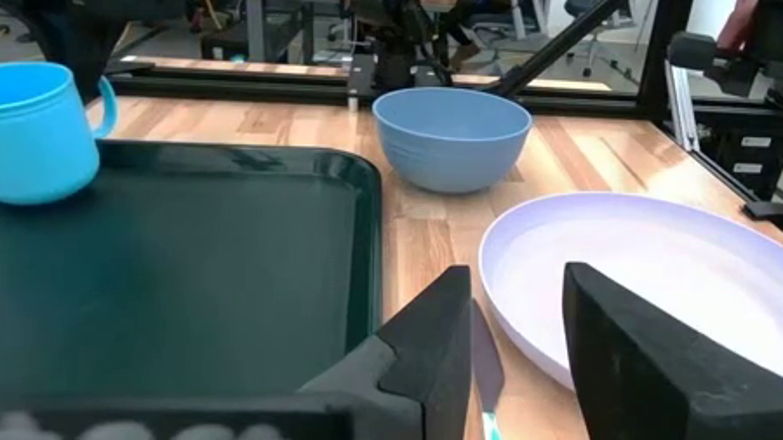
up or down in the cam view to aim at the tray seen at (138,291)
Answer:
down
Would the hand remain short of the cup following a 60 centimeters forward move along its axis?
Answer:
no
Along the approach axis, how far is the tray ahead of the jaws, in centimetres?
Answer:
22.1 centimeters
Right or left: which way to slide the gripper toward the cup?
Answer:
left
Say whether the arm needs to shift left or right to align with the tray.
Answer:
left
